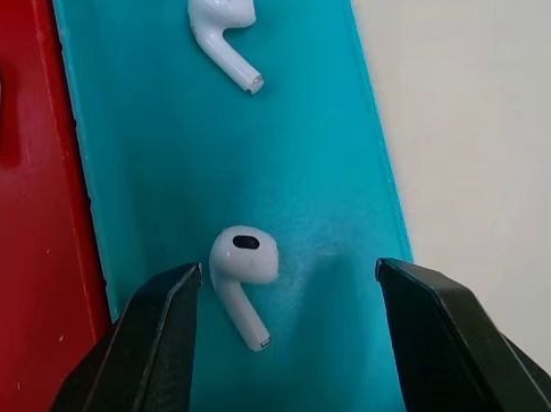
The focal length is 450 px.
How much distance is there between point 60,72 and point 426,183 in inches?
4.17

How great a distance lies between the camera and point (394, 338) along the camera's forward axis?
93 mm

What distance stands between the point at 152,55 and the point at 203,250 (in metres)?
0.061

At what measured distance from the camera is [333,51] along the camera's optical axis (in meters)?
0.143

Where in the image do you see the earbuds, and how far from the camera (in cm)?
(242, 271), 11.0 cm

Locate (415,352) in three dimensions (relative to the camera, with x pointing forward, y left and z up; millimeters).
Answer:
(81, -25, -26)

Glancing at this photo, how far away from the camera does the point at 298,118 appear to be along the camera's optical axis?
0.137 m

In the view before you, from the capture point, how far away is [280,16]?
0.470ft

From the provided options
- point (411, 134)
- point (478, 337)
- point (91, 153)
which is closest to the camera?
point (478, 337)

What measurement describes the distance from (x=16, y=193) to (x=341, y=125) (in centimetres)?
9.7

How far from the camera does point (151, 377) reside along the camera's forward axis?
62mm

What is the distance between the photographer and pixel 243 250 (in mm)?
111

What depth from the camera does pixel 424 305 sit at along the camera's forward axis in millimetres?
77

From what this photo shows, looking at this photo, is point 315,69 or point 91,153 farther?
point 315,69

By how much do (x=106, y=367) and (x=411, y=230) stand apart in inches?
3.85

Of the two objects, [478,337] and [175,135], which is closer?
[478,337]

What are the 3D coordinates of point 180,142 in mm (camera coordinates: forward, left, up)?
(132, 28, 19)

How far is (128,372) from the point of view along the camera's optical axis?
0.061 metres
